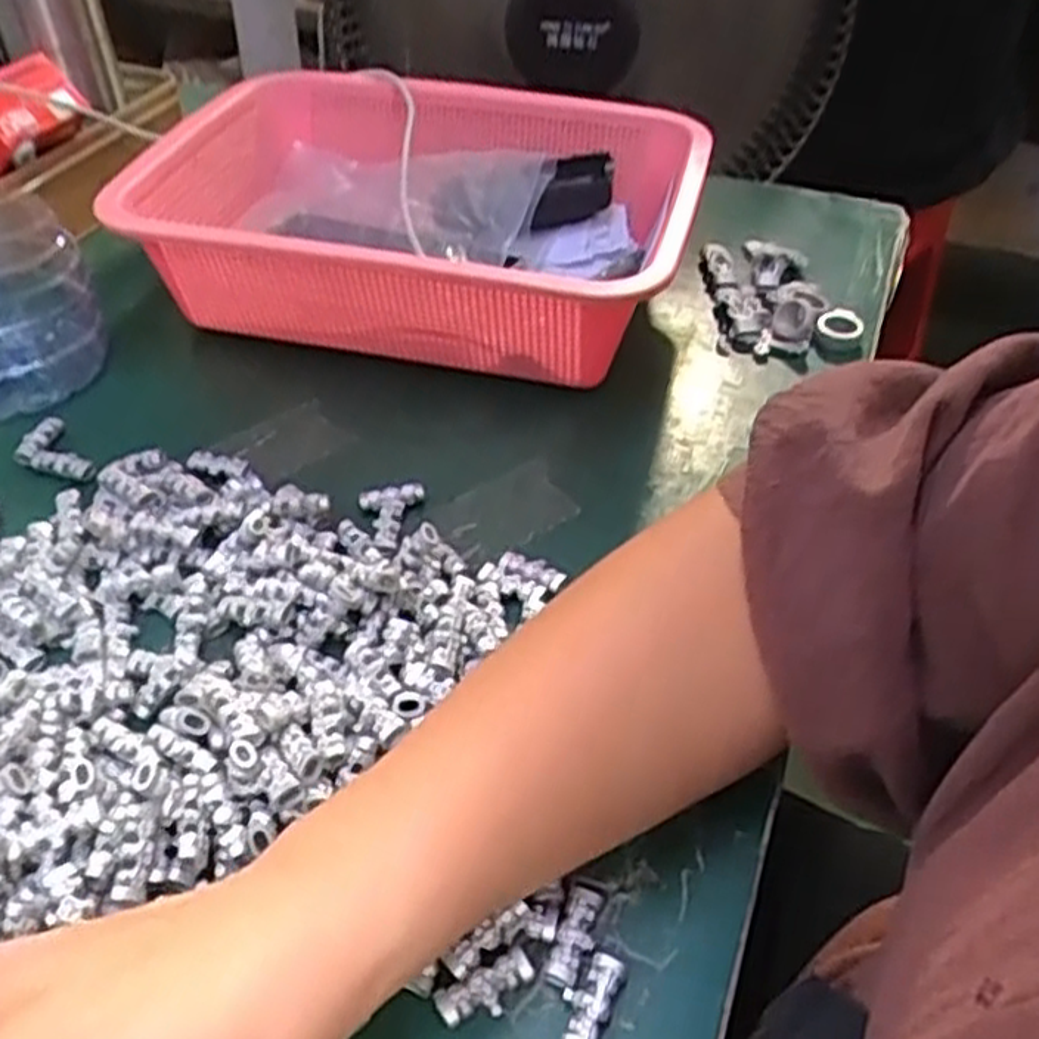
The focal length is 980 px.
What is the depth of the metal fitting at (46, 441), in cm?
47.4
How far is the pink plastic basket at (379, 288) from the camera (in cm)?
56.4
